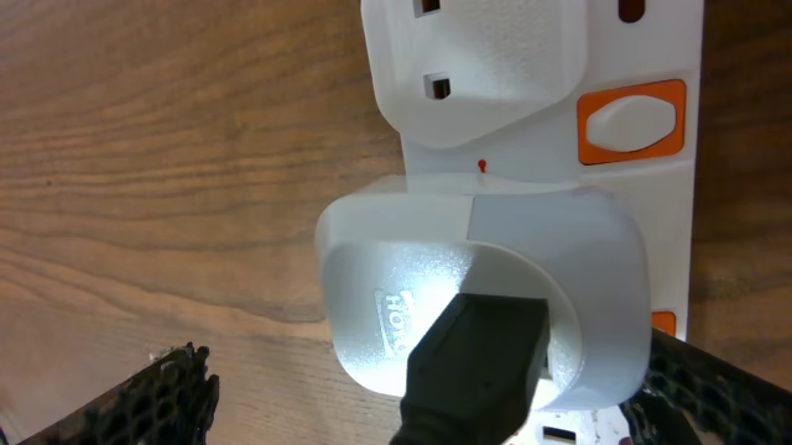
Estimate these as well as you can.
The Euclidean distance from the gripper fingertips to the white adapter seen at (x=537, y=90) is 7.0 cm.
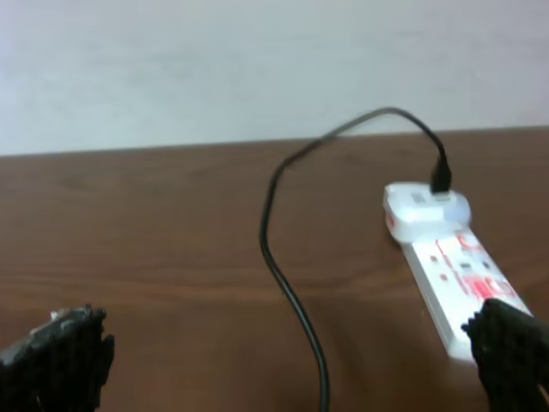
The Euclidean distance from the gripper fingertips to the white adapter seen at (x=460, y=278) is 23.7 cm.
